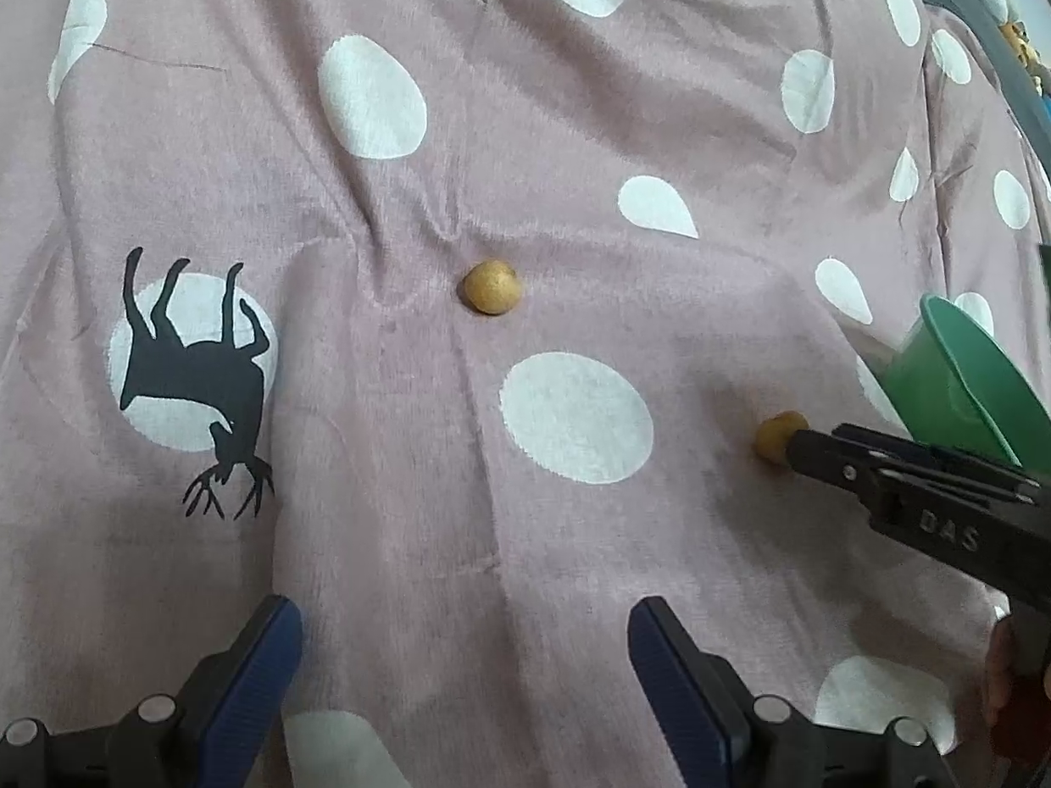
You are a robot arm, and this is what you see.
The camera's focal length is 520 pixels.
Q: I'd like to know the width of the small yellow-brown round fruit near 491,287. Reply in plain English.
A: Probably around 2.7 centimeters.
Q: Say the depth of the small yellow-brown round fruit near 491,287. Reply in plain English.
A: Somewhere near 23.1 centimeters.
